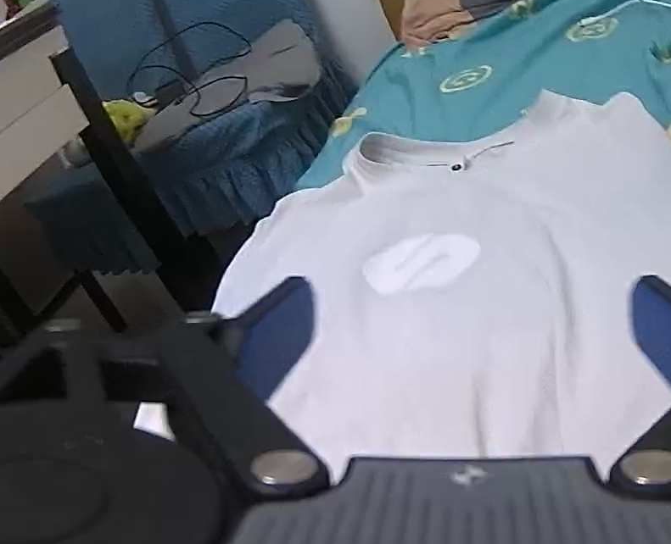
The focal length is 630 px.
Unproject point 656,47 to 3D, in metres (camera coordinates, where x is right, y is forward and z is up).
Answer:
(0.359, 0.610, 0.248)

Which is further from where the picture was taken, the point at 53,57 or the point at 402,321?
the point at 53,57

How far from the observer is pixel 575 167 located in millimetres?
491

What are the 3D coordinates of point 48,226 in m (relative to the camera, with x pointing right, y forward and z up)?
(-0.725, 1.472, 0.078)

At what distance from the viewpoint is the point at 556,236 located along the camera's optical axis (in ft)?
1.415

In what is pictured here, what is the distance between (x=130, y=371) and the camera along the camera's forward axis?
0.307ft

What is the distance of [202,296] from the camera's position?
3.679 ft

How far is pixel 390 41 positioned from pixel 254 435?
1.431 metres

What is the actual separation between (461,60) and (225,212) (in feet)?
2.099

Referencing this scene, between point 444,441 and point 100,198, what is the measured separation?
1153 millimetres

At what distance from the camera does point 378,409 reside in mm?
403

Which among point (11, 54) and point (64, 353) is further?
point (11, 54)

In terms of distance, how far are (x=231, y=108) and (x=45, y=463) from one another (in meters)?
1.158

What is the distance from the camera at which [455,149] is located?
2.104ft

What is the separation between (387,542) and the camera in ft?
0.173

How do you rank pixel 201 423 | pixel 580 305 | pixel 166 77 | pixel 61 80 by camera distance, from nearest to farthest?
pixel 201 423 → pixel 580 305 → pixel 61 80 → pixel 166 77

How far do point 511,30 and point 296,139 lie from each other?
0.481 m

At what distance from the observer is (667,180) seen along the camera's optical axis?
39.6 cm

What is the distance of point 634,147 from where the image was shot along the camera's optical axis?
453mm

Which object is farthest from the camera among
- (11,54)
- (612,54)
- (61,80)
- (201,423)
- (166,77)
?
(166,77)

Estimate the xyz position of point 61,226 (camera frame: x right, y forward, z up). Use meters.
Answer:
(-0.677, 1.449, 0.079)

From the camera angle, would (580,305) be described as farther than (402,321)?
No

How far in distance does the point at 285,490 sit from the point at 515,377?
30.7 centimetres
